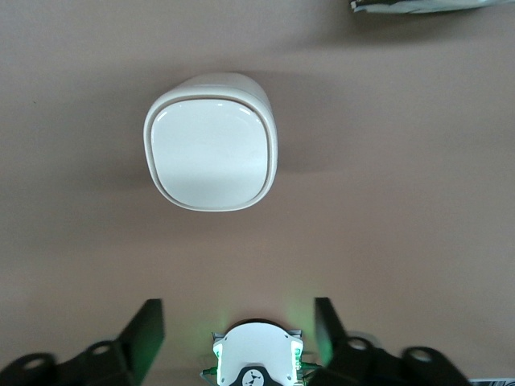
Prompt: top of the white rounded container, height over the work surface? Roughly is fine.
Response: about 146 millimeters

